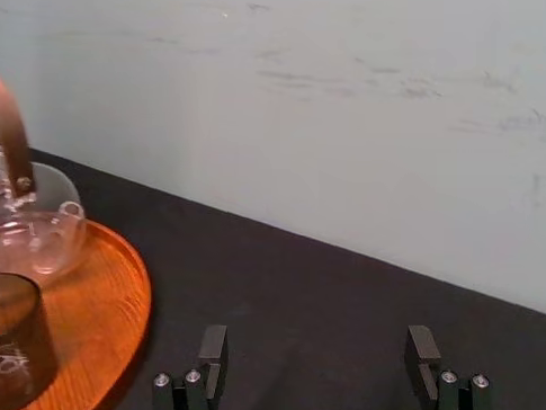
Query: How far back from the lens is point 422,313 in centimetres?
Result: 35.9 cm from the camera.
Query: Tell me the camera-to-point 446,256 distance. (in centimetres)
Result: Somewhere near 40.2 cm.
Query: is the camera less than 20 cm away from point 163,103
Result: no
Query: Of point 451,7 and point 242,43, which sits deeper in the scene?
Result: Point 242,43 sits farther back.
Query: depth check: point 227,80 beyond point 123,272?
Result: yes
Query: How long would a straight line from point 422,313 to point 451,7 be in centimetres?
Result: I get 24.4 cm.
